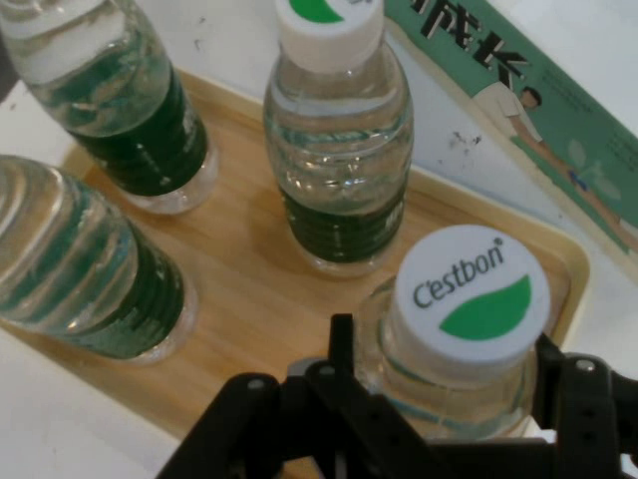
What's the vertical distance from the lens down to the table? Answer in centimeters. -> The camera is at 32.9 centimetres.
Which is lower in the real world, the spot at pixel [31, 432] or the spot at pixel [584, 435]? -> The spot at pixel [31, 432] is lower.
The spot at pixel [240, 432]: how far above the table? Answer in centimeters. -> It's 21.2 centimetres up.
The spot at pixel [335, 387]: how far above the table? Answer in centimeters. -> Its height is 19.8 centimetres.
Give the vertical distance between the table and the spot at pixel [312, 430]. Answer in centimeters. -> It's 18.6 centimetres up.
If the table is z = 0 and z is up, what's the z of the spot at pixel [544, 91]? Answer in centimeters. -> It's 5.6 centimetres up.
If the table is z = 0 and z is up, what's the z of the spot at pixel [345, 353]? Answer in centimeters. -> It's 17.5 centimetres up.
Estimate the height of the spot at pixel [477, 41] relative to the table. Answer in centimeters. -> It's 4.9 centimetres up.
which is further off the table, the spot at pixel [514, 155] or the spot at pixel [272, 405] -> The spot at pixel [272, 405] is higher.
